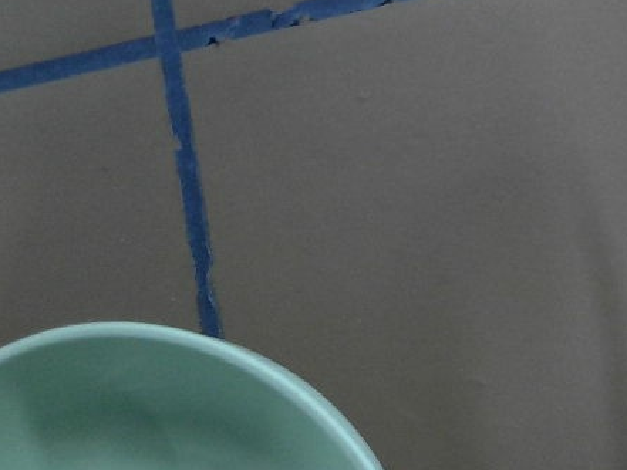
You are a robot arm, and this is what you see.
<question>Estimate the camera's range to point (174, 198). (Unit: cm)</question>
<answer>About 29.2 centimeters</answer>
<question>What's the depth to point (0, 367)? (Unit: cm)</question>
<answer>About 18.2 centimeters</answer>
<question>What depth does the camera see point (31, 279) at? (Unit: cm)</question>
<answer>About 30.4 centimeters</answer>
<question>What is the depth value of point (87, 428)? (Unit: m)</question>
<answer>About 0.193 meters</answer>
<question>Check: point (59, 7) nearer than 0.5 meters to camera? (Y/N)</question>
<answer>Y</answer>
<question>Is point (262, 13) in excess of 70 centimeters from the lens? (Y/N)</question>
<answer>N</answer>
